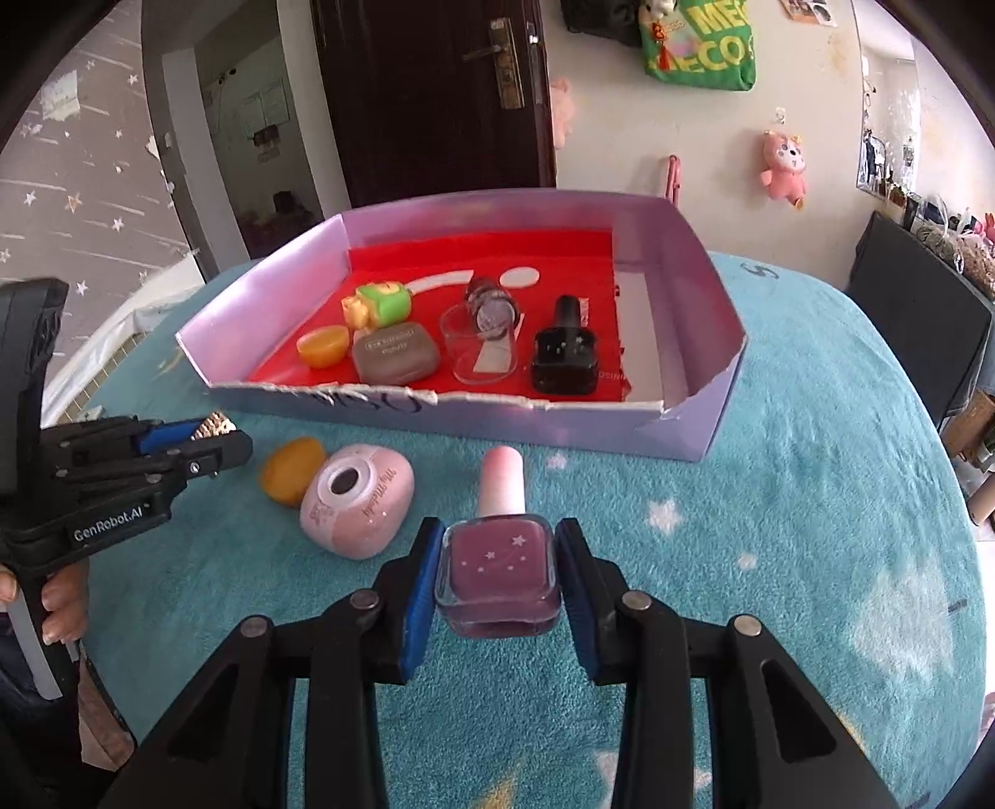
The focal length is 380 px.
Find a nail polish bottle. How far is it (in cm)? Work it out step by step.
Pixel: (564, 361)
Opposite edges: (535, 345), (596, 345)
Span in the image = 596 - 535 = 61 px
Real span ~ 3.1 cm
Depth = focal length * real span / span in the image = 380 * 3.1 / 61 = 19.3 cm
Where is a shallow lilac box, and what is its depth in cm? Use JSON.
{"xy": [682, 335], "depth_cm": 21.4}
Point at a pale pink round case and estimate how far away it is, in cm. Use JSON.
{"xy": [354, 506], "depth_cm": 13.5}
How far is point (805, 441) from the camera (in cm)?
15.5
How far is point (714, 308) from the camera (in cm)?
14.4
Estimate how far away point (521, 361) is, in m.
0.218
